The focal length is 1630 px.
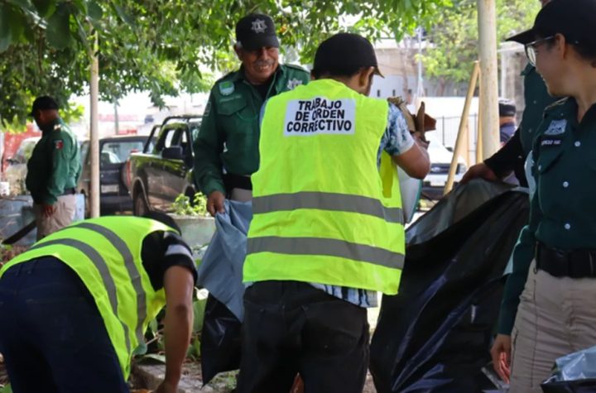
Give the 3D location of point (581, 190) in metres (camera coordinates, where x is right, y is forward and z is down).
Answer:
(0.82, 4.72, -0.02)

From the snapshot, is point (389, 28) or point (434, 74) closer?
point (389, 28)

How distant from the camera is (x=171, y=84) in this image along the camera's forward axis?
35718 mm

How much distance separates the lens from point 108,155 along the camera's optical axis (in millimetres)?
33928

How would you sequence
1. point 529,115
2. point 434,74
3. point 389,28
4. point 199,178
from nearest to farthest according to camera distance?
point 529,115 < point 199,178 < point 389,28 < point 434,74

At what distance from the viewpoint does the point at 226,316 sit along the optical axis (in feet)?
23.8

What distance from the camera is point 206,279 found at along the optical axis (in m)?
7.25

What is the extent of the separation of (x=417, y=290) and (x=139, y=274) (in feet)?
5.07

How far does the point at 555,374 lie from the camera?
156 inches

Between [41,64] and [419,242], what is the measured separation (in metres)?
12.6

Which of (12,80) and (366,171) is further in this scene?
(12,80)

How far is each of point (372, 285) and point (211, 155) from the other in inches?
124

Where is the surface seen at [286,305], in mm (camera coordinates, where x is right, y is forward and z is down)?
(-36, 5245, 353)

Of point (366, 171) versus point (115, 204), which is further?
point (115, 204)

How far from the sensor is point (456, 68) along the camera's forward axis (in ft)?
244

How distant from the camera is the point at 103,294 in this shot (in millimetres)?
5545

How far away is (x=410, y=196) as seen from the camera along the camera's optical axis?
20.4 feet

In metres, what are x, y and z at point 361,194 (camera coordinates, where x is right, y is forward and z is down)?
(0.20, 5.26, -0.01)

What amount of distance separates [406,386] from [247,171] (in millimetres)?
1802

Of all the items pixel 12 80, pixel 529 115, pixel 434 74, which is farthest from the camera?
pixel 434 74

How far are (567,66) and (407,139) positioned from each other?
0.85m

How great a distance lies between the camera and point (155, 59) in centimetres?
2428

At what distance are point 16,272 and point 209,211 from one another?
2.34 m
